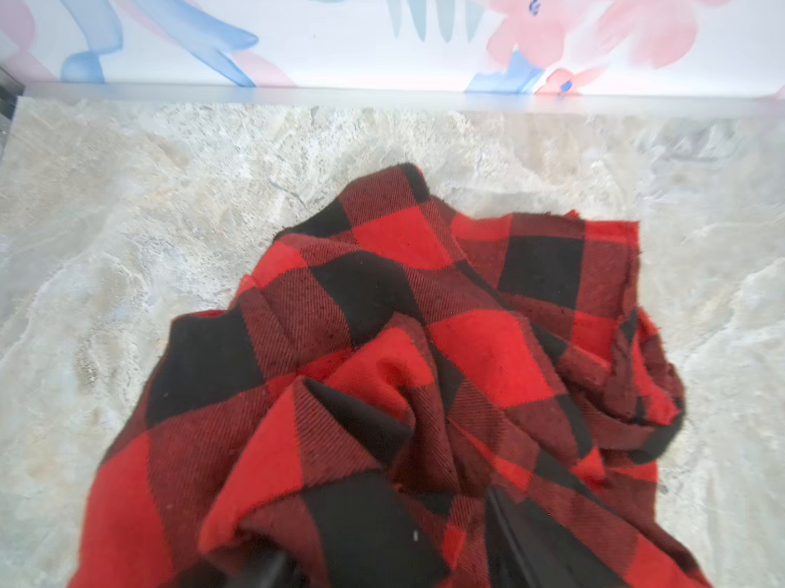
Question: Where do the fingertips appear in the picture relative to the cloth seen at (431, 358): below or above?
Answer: Below.

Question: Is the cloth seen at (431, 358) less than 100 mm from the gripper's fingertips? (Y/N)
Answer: Y.

